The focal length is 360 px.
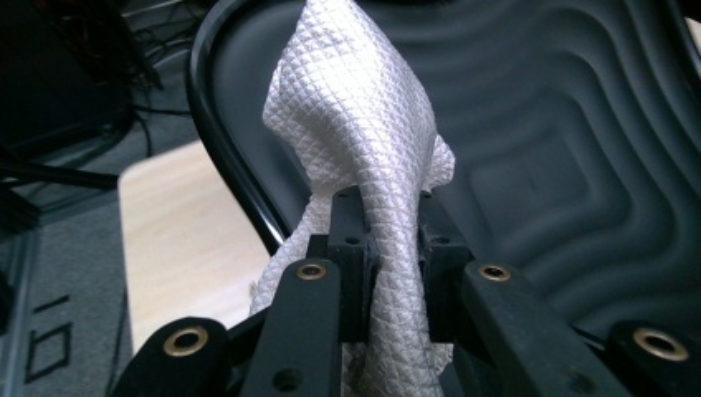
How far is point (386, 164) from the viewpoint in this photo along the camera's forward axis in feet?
0.297

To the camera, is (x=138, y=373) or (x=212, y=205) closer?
(x=138, y=373)

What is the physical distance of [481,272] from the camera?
0.238 feet

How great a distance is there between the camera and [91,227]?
1.154 metres

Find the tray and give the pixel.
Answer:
(562, 149)

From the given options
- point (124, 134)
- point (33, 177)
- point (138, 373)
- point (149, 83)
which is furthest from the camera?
point (149, 83)

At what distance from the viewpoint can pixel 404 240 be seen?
85 mm

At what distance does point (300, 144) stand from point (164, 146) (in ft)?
4.643

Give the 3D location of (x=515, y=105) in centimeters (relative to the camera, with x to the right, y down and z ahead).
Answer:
(11.2, -6.3, 24.0)

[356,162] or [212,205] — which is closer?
[356,162]

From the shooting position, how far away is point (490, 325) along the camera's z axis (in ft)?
0.199

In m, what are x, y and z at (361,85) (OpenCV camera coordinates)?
(0.003, -0.030, 0.095)

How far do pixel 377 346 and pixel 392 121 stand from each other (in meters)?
0.055

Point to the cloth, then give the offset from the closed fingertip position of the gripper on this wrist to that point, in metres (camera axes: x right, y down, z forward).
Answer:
(364,149), offset (-0.007, -0.019, -0.021)

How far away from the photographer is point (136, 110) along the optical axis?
145.6 centimetres

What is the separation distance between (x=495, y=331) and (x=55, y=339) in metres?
1.256

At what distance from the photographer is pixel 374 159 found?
91mm

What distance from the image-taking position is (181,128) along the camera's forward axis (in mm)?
1395
